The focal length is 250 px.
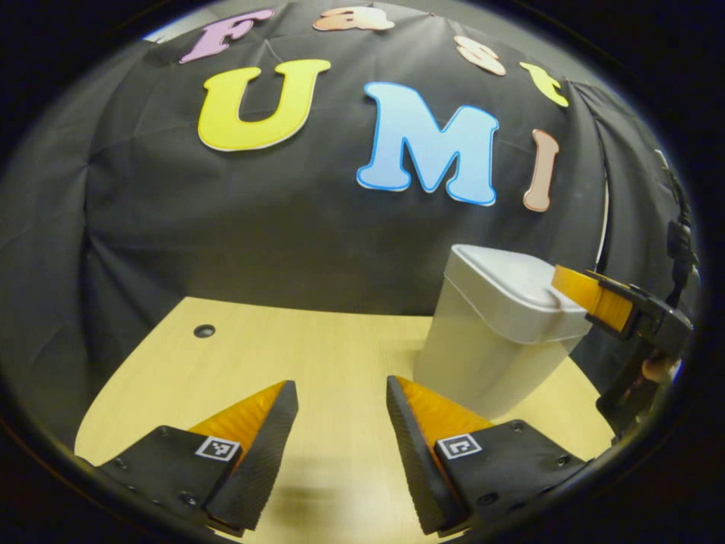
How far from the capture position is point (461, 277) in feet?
1.058

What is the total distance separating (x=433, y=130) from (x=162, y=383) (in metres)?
0.861

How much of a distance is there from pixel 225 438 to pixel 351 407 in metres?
0.359

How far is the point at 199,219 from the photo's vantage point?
50.3 centimetres

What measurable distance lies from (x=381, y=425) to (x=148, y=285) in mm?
795

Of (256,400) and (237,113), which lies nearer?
(256,400)

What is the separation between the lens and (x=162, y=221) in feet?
1.587

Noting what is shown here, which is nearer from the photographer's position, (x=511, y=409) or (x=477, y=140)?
(x=511, y=409)

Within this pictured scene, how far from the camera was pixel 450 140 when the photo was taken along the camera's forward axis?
486mm

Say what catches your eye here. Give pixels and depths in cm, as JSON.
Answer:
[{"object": "white desktop bin", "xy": [488, 356], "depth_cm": 24.9}, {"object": "wooden table", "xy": [279, 356], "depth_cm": 46.2}]

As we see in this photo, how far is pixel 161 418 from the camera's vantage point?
22.1 centimetres

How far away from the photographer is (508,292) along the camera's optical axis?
23.3cm

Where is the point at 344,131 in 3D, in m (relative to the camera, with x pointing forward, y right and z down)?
(0.467, -0.032, -0.367)

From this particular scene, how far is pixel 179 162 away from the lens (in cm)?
43.0

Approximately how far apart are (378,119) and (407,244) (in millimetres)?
354

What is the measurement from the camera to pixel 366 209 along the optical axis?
54.2cm

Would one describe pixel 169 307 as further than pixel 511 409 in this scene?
Yes

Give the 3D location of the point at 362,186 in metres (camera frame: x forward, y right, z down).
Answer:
(0.520, 0.004, -0.222)
